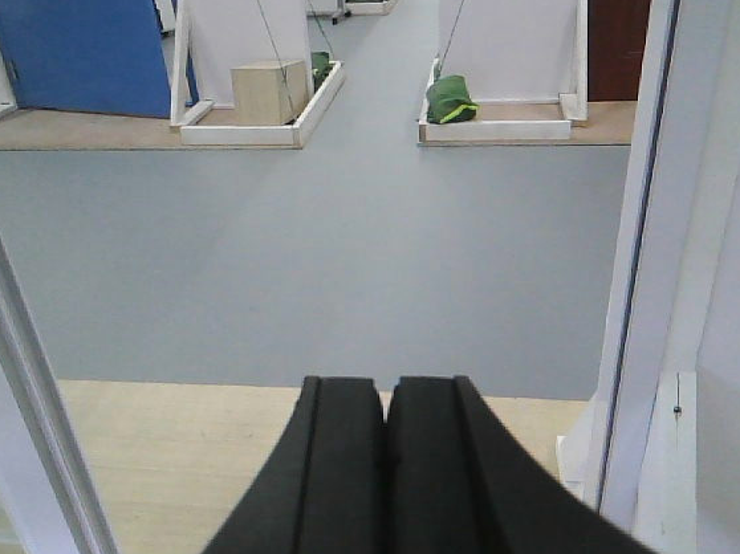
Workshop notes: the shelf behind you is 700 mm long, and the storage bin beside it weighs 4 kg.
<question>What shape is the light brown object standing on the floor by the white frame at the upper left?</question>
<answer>It is shaped like a rectangular box.</answer>
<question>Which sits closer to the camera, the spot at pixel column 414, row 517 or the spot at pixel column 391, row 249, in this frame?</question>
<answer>the spot at pixel column 414, row 517</answer>
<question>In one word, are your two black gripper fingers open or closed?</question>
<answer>Closed</answer>
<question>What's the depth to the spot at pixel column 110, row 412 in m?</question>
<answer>1.47 m</answer>
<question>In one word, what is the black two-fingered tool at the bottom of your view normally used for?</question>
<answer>Gripping</answer>
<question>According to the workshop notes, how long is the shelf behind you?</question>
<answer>700 mm long</answer>
